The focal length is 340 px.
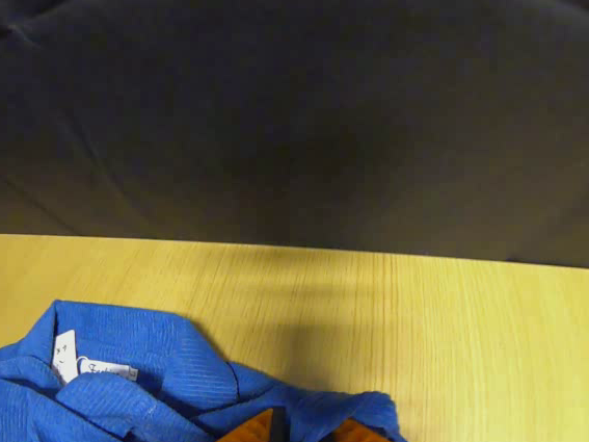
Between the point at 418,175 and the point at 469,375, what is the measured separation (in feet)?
0.477

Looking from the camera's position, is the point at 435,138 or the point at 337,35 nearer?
the point at 337,35

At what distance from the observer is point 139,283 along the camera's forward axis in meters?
0.267

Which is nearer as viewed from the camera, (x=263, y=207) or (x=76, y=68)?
(x=76, y=68)

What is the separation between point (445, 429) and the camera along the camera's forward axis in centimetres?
14.4

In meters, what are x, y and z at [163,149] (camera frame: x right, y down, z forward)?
(-0.082, -0.054, 0.198)

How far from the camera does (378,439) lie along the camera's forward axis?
9.6cm

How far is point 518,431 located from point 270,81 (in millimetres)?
265

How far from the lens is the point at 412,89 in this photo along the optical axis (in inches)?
5.44

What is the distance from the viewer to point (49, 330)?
0.703 ft

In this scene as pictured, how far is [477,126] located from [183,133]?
161 millimetres

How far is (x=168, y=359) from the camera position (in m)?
0.192

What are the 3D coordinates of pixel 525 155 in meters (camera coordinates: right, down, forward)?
(0.126, -0.047, 0.150)

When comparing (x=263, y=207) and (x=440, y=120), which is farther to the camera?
(x=263, y=207)

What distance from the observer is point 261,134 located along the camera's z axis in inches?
7.07

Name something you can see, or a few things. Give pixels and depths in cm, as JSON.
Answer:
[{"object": "wooden table", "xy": [457, 329], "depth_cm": 19.6}, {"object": "booth wall", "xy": [301, 100], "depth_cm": 15.6}]

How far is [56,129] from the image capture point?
7.28 inches

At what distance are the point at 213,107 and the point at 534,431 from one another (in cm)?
29.0
